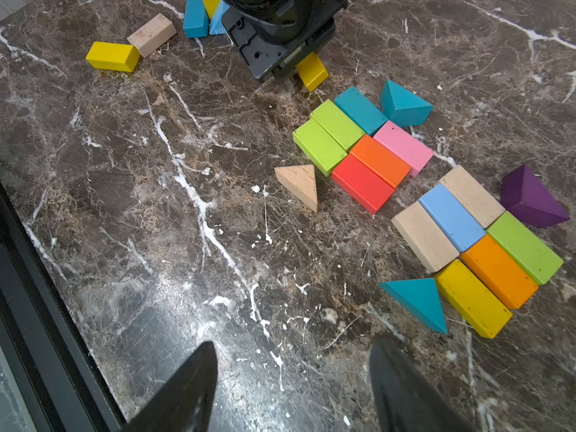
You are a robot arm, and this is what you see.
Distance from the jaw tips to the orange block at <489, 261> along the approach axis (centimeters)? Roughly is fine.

12 cm

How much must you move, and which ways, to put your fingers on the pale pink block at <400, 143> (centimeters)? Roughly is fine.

11 cm right, 4 cm up, 20 cm forward

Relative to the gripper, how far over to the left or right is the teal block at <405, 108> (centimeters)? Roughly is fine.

11 cm right

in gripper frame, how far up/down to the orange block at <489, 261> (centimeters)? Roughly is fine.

5 cm down

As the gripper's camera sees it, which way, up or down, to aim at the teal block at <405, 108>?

up

